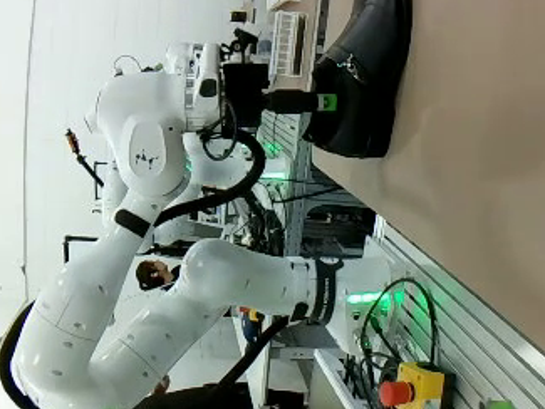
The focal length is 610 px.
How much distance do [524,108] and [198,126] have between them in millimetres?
455

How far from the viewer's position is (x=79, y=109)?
4870 millimetres

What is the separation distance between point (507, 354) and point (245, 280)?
0.482 m

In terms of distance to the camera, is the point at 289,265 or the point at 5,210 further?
the point at 5,210

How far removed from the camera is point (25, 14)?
4.633 meters

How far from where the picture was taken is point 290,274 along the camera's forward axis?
1078mm

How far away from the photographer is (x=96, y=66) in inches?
190.92

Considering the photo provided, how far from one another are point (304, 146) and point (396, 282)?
3.784 ft

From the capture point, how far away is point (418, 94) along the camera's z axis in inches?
29.00

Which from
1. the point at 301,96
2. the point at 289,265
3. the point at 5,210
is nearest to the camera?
the point at 301,96

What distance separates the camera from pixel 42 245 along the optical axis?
4.966 m

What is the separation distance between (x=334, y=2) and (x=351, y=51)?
1.424ft

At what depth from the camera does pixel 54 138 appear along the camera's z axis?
4856 millimetres

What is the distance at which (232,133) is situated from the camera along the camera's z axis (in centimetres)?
85.0

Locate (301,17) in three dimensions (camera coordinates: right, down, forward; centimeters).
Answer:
(10.2, -69.0, 216.5)

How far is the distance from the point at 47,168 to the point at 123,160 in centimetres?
438.2

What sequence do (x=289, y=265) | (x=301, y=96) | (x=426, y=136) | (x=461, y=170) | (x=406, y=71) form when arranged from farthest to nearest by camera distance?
1. (x=289, y=265)
2. (x=301, y=96)
3. (x=406, y=71)
4. (x=426, y=136)
5. (x=461, y=170)

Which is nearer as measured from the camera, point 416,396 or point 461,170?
point 461,170

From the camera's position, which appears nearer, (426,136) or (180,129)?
(426,136)

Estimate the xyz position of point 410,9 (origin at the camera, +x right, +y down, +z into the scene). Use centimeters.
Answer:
(18.3, -26.5, 77.5)

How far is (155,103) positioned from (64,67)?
4.389 metres

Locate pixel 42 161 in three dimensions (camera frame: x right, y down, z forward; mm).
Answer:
(-1931, -381, 4862)

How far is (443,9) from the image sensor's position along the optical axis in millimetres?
672
